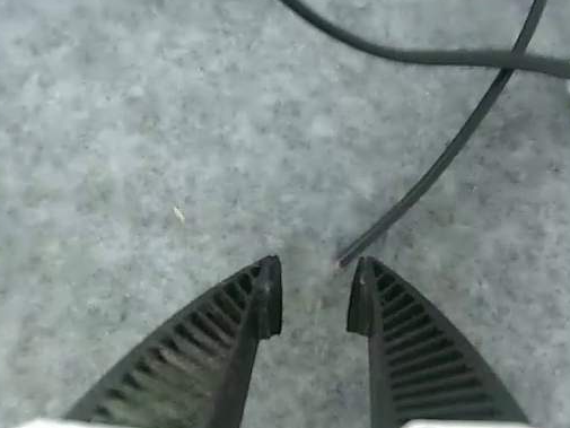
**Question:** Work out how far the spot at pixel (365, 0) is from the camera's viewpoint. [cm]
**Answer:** 15.1 cm

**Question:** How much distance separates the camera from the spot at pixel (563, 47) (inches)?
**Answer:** 6.1 in

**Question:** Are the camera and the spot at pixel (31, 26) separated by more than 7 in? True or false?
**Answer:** false

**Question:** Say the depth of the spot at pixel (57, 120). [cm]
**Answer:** 14.2 cm

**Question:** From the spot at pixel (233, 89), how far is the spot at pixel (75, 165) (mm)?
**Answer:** 47 mm

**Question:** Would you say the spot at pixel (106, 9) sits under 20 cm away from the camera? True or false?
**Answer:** true

